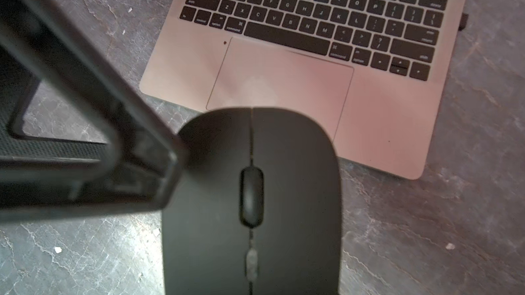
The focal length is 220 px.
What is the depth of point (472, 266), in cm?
20.2
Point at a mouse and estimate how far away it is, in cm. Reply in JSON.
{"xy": [251, 213], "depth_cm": 6.8}
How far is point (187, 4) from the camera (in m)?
0.271
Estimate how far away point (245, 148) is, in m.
0.070
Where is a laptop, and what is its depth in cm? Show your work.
Location: (338, 50)
Edge pixels: (168, 12), (445, 80)
Span in pixels = √((445 − 168)² + (80 − 12)²) = 285 px
Real span ≈ 31.4 cm
Distance = focal length × real span / span in pixels = 220 × 31.4 / 285 = 24.2 cm
